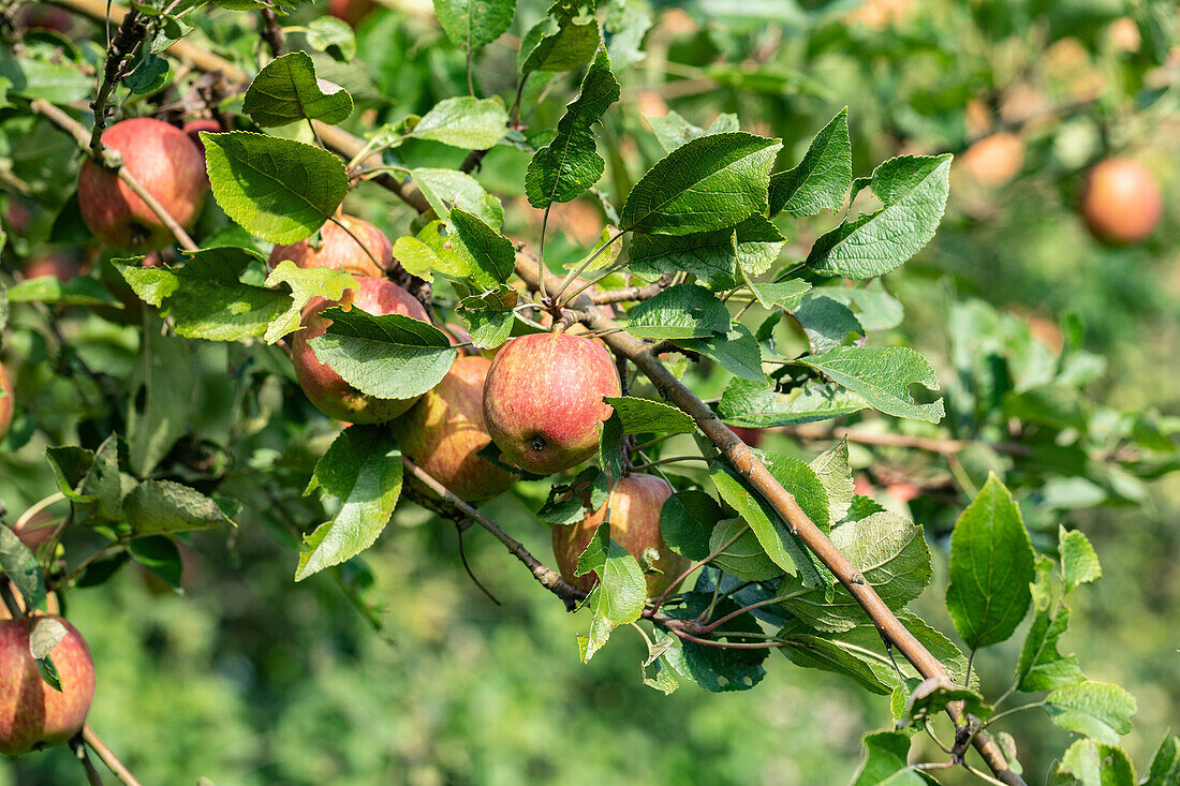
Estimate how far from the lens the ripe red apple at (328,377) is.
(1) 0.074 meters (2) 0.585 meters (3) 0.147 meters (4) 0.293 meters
2
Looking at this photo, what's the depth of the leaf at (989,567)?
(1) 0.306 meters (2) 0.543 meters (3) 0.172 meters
2
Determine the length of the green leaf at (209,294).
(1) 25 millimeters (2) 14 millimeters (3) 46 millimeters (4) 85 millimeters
4
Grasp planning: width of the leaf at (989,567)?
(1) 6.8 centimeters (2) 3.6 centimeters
2
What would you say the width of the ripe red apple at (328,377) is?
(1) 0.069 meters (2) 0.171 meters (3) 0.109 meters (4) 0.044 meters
1
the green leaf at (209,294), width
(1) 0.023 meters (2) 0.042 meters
2
